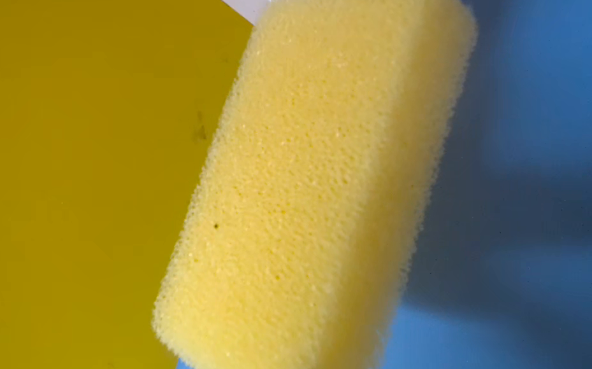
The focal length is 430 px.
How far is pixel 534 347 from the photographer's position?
0.371 feet

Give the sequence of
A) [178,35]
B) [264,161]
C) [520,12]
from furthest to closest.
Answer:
[178,35], [520,12], [264,161]

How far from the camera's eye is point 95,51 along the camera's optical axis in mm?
196

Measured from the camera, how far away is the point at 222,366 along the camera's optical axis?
0.358 feet

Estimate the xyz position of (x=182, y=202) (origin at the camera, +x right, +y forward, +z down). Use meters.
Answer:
(-0.059, 0.225, 0.009)

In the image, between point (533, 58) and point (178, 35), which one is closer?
point (533, 58)

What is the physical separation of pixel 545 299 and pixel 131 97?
18.6 centimetres

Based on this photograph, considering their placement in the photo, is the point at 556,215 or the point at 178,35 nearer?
the point at 556,215

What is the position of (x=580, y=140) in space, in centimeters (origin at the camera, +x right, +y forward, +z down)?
(8.0, 12.0, -1.2)

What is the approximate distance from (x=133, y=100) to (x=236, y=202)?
0.11m

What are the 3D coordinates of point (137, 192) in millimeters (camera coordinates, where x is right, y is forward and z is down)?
(-76, 209, 3)

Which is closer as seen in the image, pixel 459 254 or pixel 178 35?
pixel 459 254

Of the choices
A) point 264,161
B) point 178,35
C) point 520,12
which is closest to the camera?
point 264,161

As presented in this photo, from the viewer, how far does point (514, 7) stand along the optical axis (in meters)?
0.15

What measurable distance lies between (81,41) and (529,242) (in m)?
0.19

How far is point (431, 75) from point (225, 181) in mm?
66

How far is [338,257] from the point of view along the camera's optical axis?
0.330 feet

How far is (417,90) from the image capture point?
0.11 metres

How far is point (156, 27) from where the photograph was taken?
21.8cm

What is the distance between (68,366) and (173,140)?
10.7 centimetres

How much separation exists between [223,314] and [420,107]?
0.07 meters

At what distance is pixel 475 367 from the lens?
0.399ft

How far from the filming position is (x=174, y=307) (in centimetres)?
12.6
